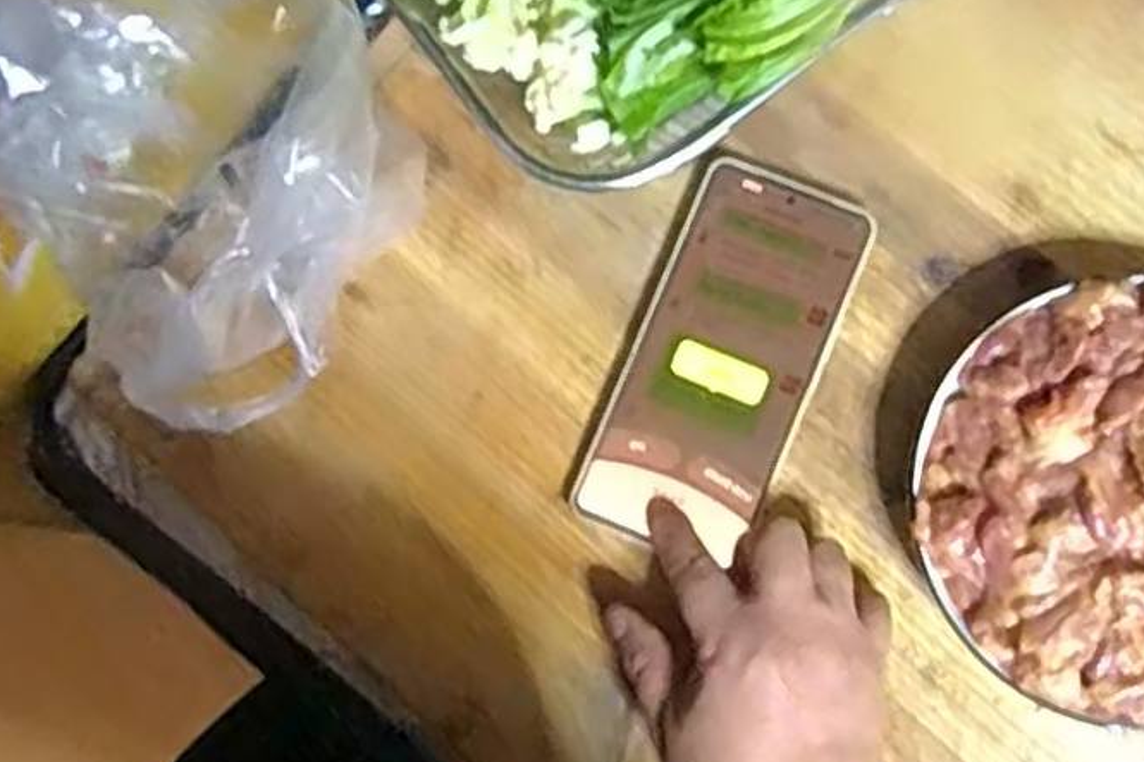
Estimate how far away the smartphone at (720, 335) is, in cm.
49.5
